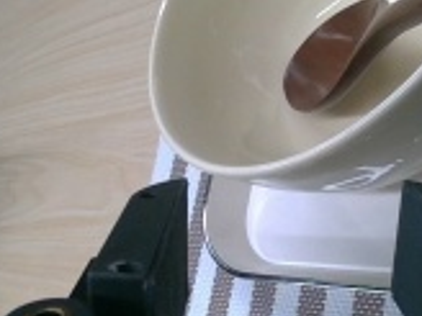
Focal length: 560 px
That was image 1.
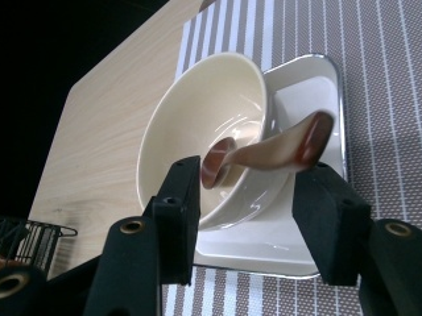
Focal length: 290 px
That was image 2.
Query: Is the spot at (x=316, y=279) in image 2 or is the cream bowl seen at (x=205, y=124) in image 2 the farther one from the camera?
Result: the cream bowl seen at (x=205, y=124) in image 2
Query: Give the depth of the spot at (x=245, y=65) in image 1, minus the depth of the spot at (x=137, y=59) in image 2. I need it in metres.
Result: -0.280 metres
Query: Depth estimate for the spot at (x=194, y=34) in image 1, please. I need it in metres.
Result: 0.201 metres
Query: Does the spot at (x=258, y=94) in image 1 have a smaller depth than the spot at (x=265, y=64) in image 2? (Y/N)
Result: Y
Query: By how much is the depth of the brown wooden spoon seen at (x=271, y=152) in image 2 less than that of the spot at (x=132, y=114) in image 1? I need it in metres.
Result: 0.241 metres
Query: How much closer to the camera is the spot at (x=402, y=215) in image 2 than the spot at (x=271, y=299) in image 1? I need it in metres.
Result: 0.060 metres
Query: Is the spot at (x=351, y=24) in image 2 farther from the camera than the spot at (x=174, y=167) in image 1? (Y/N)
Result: N
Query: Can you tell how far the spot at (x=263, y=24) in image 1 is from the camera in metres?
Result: 0.210 metres
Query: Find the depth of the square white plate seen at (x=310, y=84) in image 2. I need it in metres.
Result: 0.213 metres
